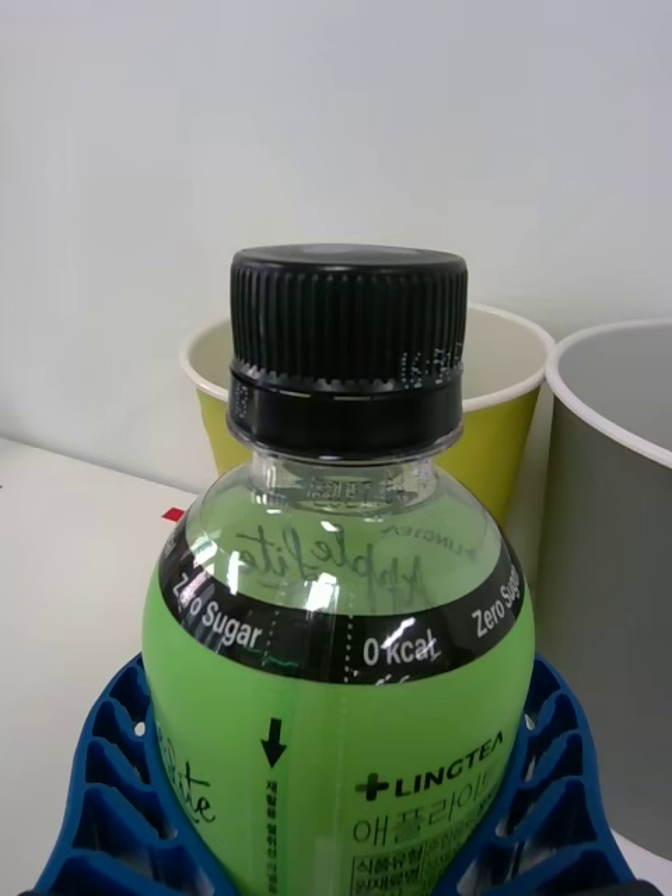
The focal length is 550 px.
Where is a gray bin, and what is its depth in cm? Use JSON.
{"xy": [605, 557], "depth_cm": 23.0}
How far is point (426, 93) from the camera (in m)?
0.329
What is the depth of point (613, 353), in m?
0.310
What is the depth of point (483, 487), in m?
0.274
